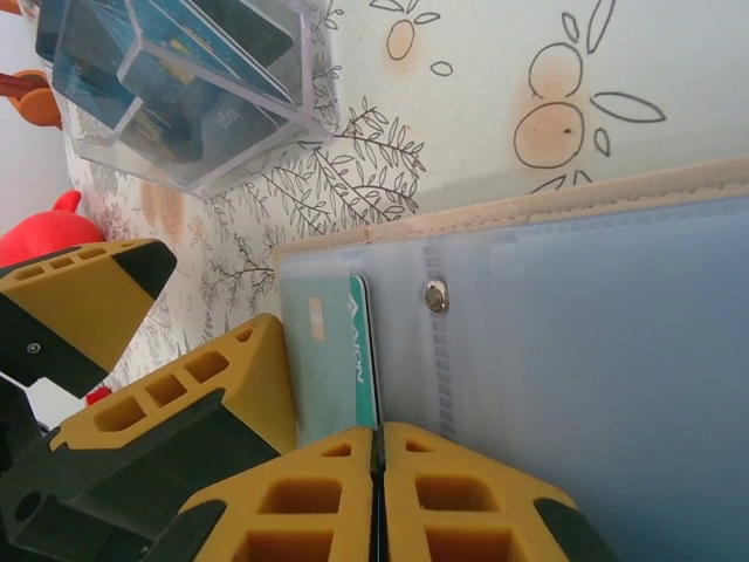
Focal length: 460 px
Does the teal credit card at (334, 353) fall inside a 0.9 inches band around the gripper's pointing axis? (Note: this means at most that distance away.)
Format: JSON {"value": true}
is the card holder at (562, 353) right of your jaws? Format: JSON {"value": true}
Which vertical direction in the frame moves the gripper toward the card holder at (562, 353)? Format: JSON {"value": "up"}
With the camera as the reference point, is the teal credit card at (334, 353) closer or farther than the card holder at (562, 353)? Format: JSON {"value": "farther"}
